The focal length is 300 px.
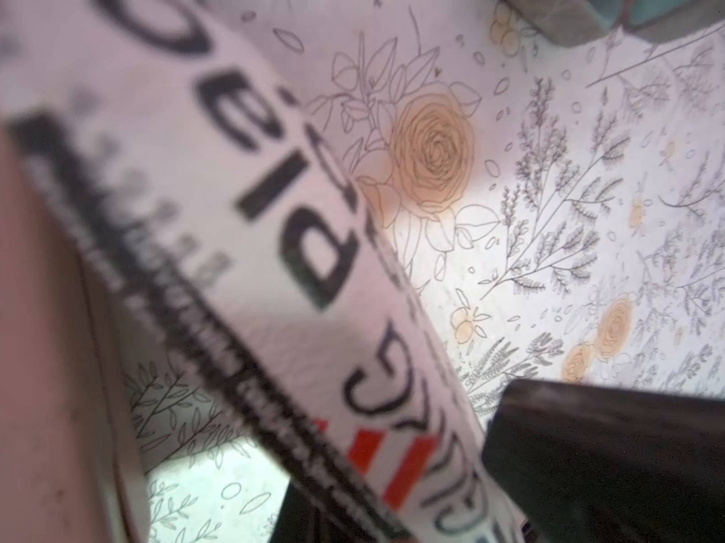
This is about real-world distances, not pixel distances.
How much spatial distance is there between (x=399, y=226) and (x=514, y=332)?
0.296 feet

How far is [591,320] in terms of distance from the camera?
19.9 centimetres

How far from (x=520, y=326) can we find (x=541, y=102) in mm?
96

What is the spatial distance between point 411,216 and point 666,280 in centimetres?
23.1

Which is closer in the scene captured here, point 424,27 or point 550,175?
point 424,27

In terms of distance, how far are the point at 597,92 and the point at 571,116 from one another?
0.067 feet

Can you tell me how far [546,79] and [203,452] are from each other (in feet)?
0.614

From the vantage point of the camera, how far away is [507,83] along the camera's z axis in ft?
0.423

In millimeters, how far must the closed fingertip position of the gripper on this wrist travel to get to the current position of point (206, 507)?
45

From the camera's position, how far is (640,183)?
0.196m

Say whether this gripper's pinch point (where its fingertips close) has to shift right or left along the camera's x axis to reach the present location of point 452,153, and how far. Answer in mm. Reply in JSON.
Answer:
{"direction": "right", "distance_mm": 44}

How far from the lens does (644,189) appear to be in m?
0.199

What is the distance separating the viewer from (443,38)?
10.9 centimetres

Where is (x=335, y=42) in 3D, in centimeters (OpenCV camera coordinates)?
(-0.9, -6.2, 9.0)

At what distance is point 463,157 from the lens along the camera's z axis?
12.4 cm

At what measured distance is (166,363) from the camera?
3.11 inches

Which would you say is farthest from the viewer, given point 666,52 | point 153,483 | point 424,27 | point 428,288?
point 666,52

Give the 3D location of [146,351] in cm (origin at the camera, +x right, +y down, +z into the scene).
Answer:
(-5.9, 2.1, 7.6)

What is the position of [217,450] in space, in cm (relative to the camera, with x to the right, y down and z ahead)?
(-4.7, 5.4, 9.2)

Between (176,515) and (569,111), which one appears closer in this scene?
(176,515)

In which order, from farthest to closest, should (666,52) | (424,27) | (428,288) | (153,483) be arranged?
(666,52) → (428,288) → (424,27) → (153,483)

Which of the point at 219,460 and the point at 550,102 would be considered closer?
the point at 219,460

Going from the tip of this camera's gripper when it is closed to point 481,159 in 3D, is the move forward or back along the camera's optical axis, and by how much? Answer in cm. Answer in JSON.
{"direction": "forward", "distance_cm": 3.6}

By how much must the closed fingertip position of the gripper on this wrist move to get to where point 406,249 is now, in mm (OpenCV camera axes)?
(27, -61, 25)

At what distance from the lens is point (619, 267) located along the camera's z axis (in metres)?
0.203

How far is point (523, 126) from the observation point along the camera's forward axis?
0.138 m

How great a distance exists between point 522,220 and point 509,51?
64 mm
